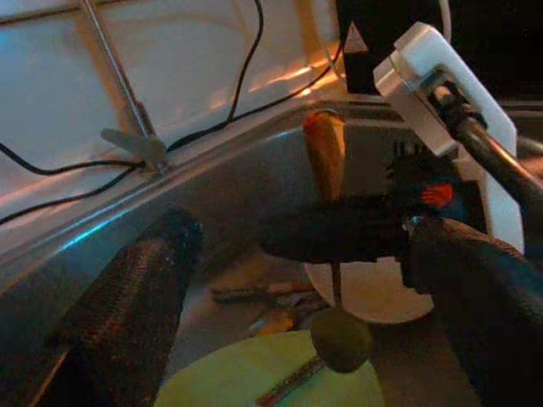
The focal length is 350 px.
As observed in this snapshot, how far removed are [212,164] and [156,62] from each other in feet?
0.556

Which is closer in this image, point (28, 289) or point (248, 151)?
point (28, 289)

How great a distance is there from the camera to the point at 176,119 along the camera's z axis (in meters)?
0.515

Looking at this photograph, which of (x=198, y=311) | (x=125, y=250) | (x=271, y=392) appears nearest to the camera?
(x=125, y=250)

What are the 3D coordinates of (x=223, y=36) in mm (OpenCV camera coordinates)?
(-78, -259, 516)

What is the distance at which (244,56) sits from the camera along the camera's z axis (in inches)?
21.66

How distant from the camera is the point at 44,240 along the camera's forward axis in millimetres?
359

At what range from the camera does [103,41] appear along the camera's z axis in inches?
14.72

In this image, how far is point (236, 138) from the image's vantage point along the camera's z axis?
486 millimetres

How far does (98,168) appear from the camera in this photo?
1.436 ft

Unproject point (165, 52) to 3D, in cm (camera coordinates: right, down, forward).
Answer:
(-15.2, -21.4, 47.0)

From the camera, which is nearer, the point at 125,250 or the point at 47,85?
the point at 125,250

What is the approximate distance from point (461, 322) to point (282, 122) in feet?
1.492

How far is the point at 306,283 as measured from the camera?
0.449 m

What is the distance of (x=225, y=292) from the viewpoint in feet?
1.551

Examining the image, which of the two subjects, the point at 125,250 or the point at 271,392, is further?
the point at 271,392

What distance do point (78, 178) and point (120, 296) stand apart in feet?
1.402

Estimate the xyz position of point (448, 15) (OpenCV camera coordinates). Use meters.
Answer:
(0.197, -0.217, 0.384)

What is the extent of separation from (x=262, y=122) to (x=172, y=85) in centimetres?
14.1

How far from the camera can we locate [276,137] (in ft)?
1.596

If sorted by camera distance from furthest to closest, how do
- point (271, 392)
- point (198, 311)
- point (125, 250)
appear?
point (198, 311) > point (271, 392) > point (125, 250)

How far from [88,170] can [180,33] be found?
226mm

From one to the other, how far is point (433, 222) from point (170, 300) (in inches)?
2.81
